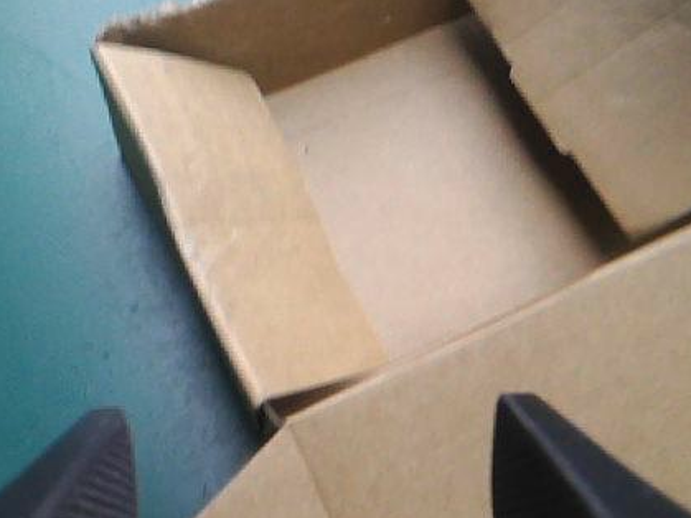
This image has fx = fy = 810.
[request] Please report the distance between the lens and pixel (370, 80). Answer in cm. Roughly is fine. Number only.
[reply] 47
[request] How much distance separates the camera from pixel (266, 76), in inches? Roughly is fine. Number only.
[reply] 17
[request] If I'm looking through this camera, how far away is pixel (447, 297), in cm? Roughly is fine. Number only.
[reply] 43
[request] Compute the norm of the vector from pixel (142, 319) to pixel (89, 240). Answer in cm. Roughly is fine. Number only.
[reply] 5
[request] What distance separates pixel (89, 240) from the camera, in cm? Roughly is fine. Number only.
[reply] 42
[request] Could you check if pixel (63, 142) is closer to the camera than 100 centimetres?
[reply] yes
